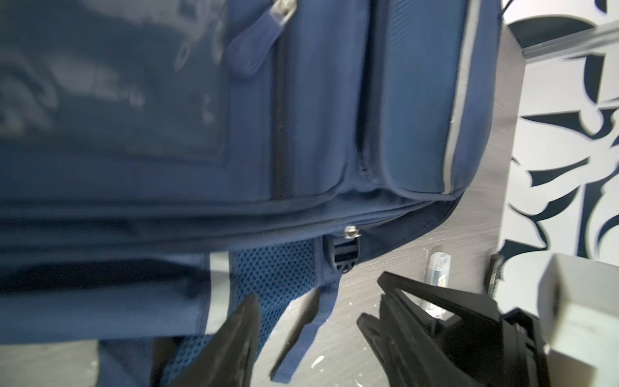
Prompt: Which way do you tap the zip slider seen at (248, 49), left or right in this view, to open the gap between it and the grey reflective strip seen at (469, 34)? Answer in JSON.
Response: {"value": "left"}

Prompt: Is the gripper's right side, from the camera's view, the side facing the grey reflective strip seen at (469, 34)? Answer in JSON.
Response: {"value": "yes"}

Prompt: If an editor dragged the two together until they overlapped, respecting occlusion by depth, which of the grey reflective strip seen at (469, 34) or the zip slider seen at (248, 49) would get covered? Answer in JSON.
Response: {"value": "the grey reflective strip"}

